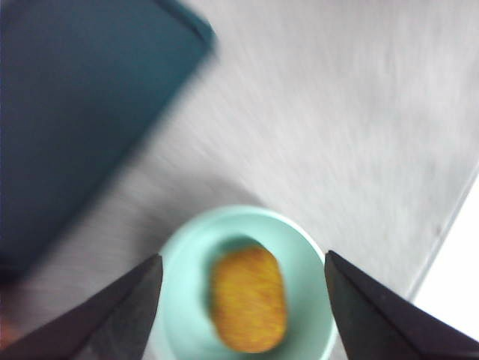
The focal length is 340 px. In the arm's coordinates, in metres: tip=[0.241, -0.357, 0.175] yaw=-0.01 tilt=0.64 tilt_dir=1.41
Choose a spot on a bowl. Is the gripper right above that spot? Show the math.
Bowl: at (183, 331)
Going straight down, the gripper lands at: (228, 269)
Gap right in the picture ~ -0.030 m
Gap up in the picture ~ -0.042 m
Picture right, in the arm's axes = (cos(yaw), sin(yaw)) = (cos(-0.01), sin(-0.01)) = (1.000, -0.010)
Picture up, in the arm's axes = (-sin(yaw), cos(yaw)) = (0.010, 1.000)
Move = gap right * picture right + gap up * picture up = -0.030 * (1.000, -0.010) + (-0.042) * (0.010, 1.000) = (-0.030, -0.042) m
Target = tip + move = (0.241, -0.357) + (-0.030, -0.042) = (0.211, -0.399) m
Length of the move = sqrt((-0.030)**2 + (-0.042)**2) = 0.052 m
Lined up (within 0.02 m)? 0.052 >= 0.02, so no
